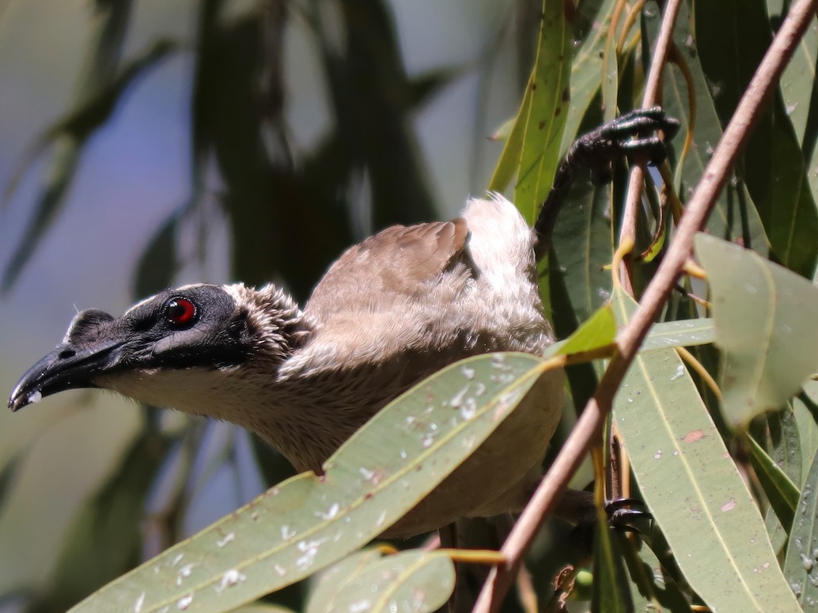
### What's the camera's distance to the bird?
About 37.7 cm.

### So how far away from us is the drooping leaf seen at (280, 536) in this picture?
About 26.5 cm.

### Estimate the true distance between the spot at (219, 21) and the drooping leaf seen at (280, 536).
About 31.5 cm.

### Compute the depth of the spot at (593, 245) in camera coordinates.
About 38.1 cm.

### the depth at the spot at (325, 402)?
About 38.0 cm.

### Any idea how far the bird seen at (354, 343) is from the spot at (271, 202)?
About 15.4 cm.

